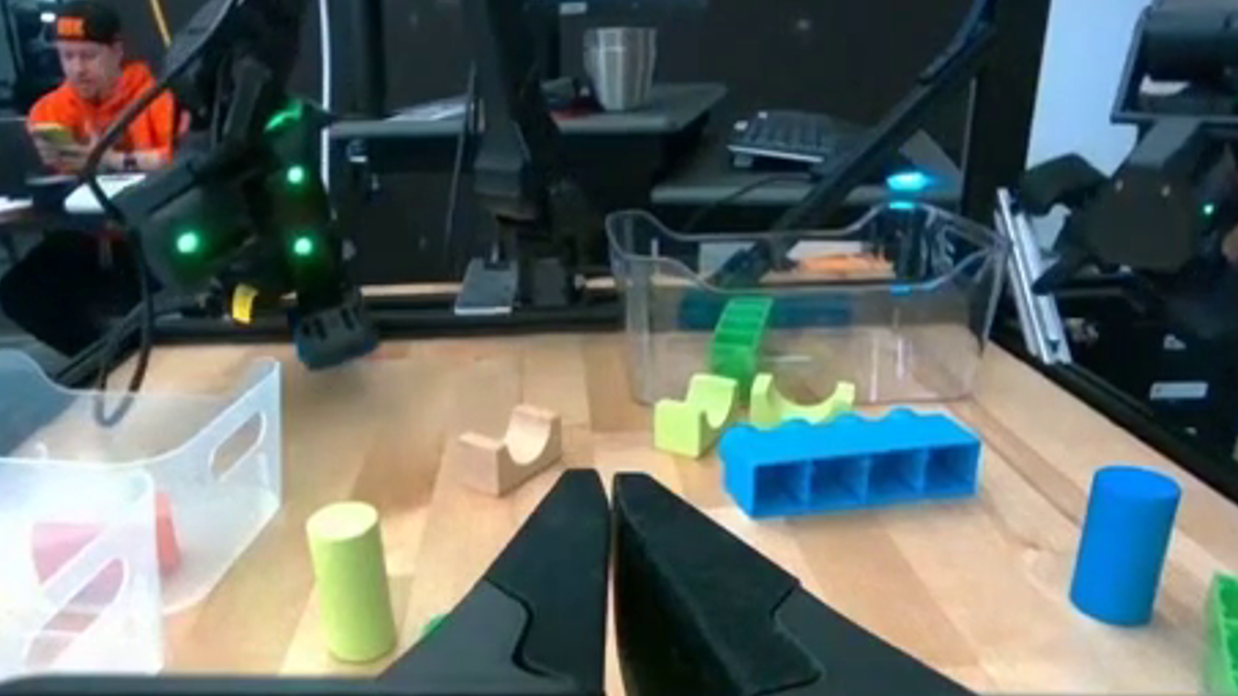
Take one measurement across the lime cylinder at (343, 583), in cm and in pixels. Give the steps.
Physical size ≈ 2.8 cm
Edge pixels: (318, 587), (386, 577)
Apparent size = √((386 − 318)² + (587 − 577)²) = 69 px
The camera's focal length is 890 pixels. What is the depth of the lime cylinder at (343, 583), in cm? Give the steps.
Depth = focal length × physical size / apparent size = 890 × 2.8 / 69 = 36.1 cm
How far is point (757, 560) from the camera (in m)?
0.078
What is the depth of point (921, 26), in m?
2.150
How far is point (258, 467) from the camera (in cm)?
46.6
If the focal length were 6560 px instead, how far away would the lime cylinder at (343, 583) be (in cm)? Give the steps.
Depth = focal length × physical size / apparent size = 6560 × 2.8 / 69 = 266.2 cm
